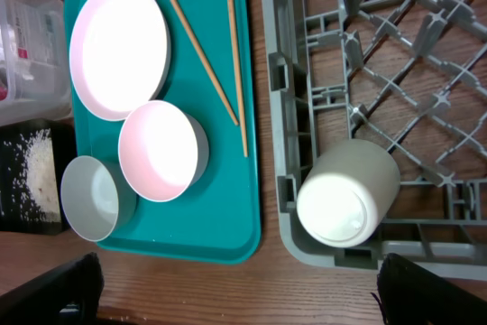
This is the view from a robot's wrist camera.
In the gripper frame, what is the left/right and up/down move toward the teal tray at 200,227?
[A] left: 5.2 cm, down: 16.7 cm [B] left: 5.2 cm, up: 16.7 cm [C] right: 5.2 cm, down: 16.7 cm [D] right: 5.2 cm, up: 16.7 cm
A
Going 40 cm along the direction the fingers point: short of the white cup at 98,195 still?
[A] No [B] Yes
A
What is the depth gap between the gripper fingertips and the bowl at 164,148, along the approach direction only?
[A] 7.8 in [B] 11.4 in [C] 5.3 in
B
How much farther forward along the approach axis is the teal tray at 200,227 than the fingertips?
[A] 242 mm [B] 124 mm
A
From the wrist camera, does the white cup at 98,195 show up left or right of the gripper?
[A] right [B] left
B
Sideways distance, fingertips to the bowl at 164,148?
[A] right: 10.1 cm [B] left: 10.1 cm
B
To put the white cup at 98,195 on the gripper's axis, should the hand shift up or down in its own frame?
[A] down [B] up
A
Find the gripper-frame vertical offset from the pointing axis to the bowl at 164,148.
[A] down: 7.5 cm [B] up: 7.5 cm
A
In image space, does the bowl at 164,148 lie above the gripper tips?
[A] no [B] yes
B
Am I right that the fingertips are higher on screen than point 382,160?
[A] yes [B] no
B
